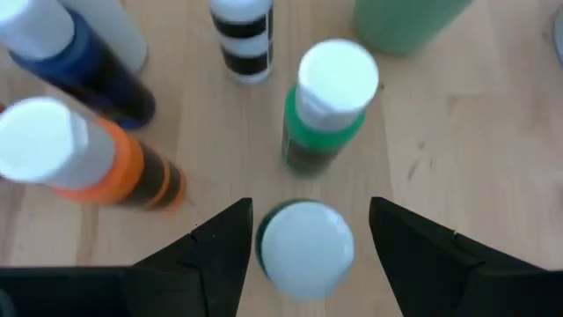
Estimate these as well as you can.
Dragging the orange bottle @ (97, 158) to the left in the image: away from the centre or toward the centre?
Away from the centre.
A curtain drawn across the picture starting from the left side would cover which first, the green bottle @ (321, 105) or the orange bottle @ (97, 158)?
The orange bottle.
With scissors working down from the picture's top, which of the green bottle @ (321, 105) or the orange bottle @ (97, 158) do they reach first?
The green bottle.
